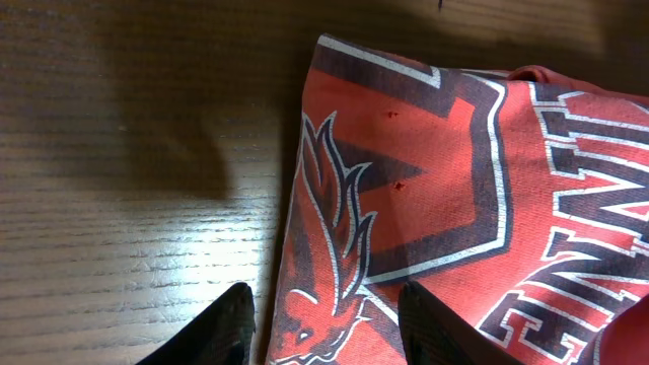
Looking down the gripper's axis, the fingertips are behind the red cloth @ (472, 180) by 0.02 m.
With respect to the gripper tips, the lateral displacement of the red cloth @ (472, 180) is 0.04 m to the right.
To line up on the red cloth @ (472, 180), the camera view shows the gripper should go up.
